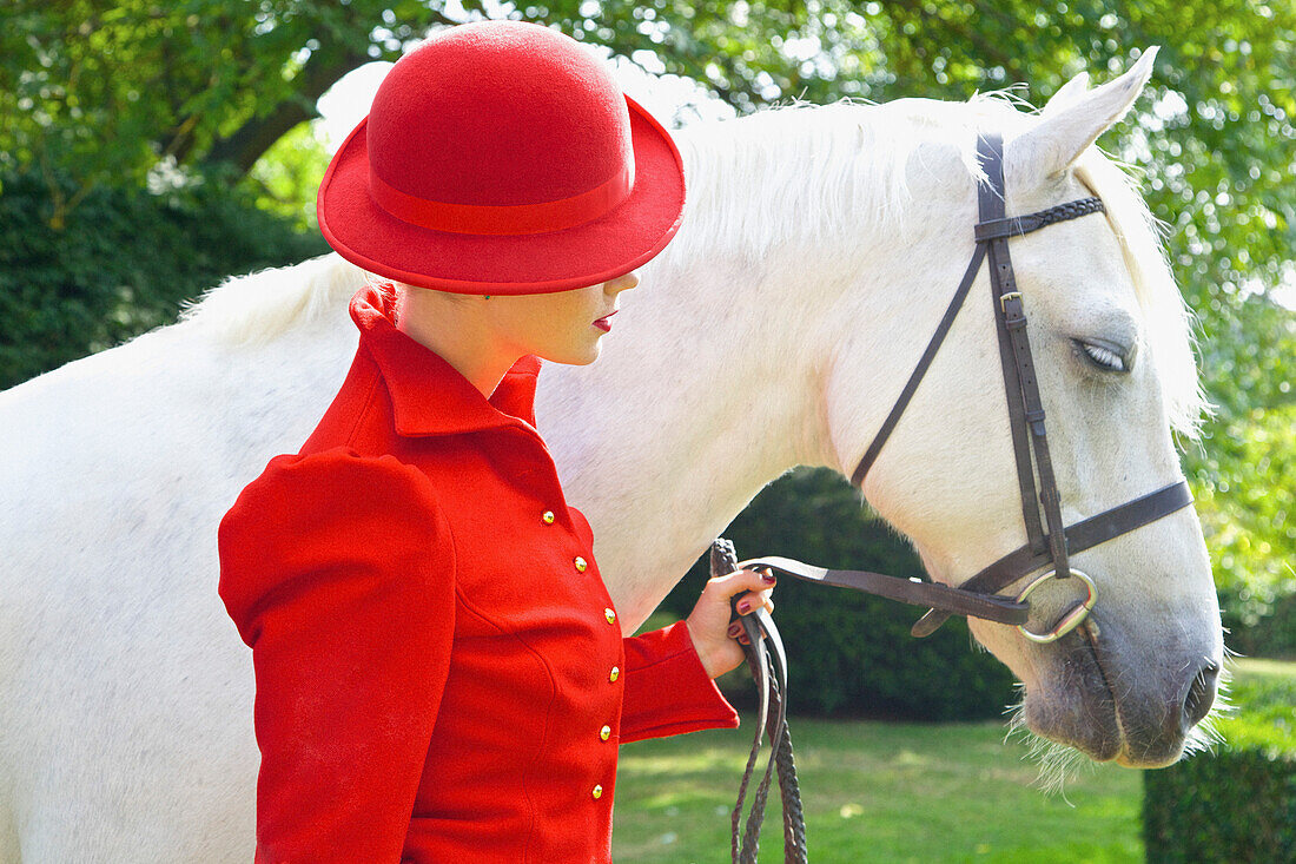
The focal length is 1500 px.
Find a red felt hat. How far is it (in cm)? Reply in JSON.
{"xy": [503, 169], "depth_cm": 111.9}
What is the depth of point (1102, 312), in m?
1.51
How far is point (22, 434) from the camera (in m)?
1.57
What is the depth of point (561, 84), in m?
1.14
